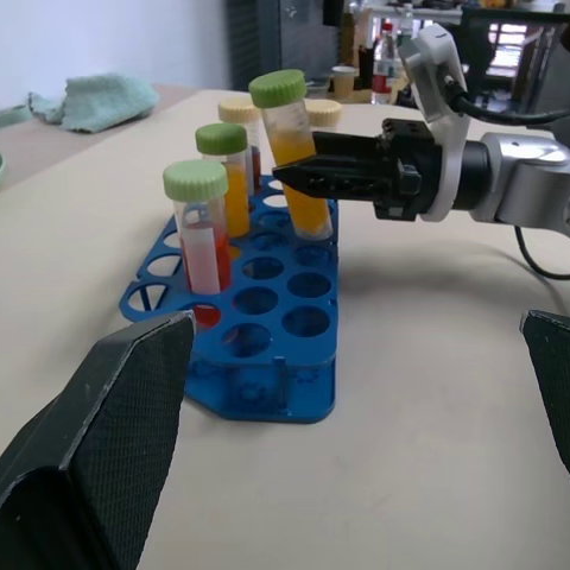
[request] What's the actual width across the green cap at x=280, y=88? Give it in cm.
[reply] 3.1
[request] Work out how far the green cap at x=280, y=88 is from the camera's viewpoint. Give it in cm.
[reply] 25.7
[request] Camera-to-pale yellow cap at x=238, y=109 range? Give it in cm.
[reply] 35.8
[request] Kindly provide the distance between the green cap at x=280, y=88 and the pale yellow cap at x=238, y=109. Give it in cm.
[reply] 11.2
